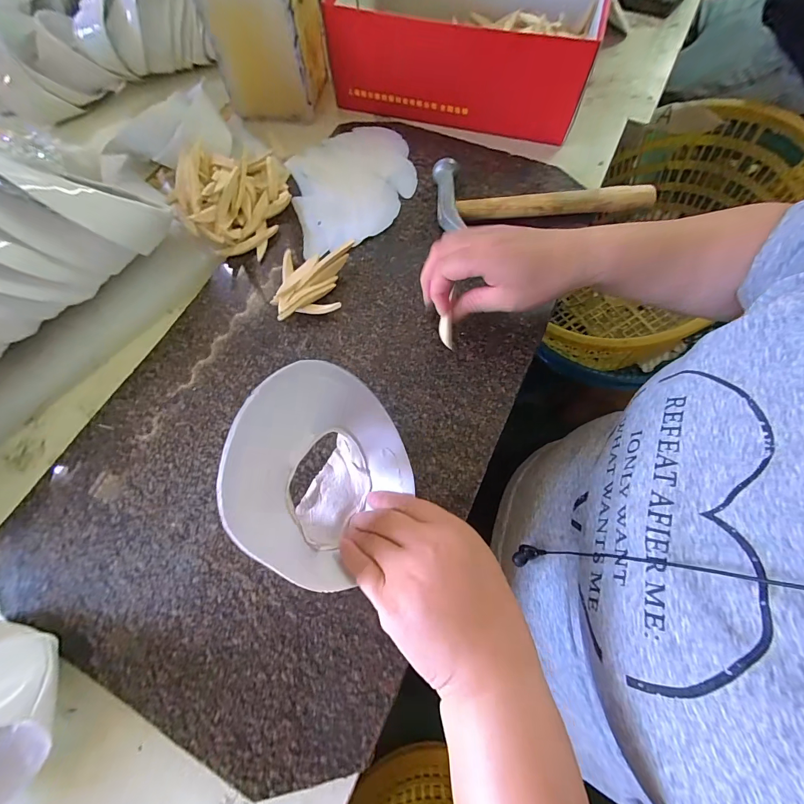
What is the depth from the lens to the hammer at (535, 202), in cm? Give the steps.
Opposite edges: (436, 207), (655, 186)
True span across the view ≈ 24.1 cm
Span in pixels = √((655 − 436)² + (207 − 186)²) = 220 px
Focal length ≈ 370 px
Distance from the camera = focal length × true span ÷ span in pixels = 370 × 24.1 ÷ 220 = 40.5 cm
